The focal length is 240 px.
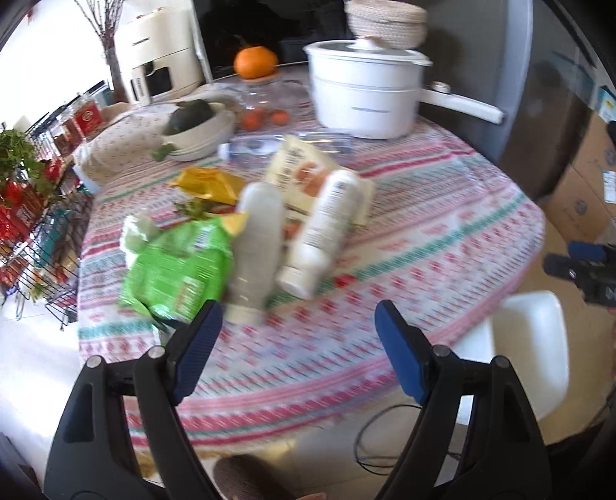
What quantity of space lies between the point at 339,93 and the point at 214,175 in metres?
0.25

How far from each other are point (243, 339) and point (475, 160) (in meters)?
0.51

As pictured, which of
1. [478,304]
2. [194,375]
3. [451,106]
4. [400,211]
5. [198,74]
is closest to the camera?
[194,375]

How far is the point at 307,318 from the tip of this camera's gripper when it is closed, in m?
0.11

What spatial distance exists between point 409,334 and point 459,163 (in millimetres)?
420

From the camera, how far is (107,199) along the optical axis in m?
0.40

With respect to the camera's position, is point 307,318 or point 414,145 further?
point 414,145

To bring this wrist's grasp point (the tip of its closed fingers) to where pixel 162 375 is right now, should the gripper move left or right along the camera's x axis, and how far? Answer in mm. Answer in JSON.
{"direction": "left", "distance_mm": 46}

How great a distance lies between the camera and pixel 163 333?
223 mm

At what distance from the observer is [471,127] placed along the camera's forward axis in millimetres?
435

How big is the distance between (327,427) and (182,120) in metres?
0.54

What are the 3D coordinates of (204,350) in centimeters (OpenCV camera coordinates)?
(-4.0, 4.6, 8.8)

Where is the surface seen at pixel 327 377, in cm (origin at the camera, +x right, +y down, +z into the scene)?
(2.7, 12.6, 19.5)

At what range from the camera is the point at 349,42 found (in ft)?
1.16

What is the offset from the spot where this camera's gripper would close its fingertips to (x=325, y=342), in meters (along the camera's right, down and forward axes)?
(0.027, 0.063, 0.085)

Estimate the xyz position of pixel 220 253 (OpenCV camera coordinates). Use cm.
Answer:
(-6.9, 0.9, 20.3)

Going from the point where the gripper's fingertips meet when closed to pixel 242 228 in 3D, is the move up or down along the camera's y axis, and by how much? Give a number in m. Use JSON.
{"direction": "up", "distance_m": 0.048}

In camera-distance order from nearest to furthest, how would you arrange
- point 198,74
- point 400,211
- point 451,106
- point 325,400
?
point 325,400, point 400,211, point 451,106, point 198,74

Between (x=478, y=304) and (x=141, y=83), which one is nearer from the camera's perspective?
(x=478, y=304)

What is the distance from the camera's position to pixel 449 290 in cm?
23.0

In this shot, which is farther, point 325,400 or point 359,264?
point 359,264

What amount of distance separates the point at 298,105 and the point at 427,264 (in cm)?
41.7

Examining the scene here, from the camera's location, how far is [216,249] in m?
0.21

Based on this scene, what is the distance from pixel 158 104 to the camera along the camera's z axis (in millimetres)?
458

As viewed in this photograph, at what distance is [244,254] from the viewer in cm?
22.3

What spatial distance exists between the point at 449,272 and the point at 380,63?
1.044ft

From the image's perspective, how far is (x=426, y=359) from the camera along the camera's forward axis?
0.07m
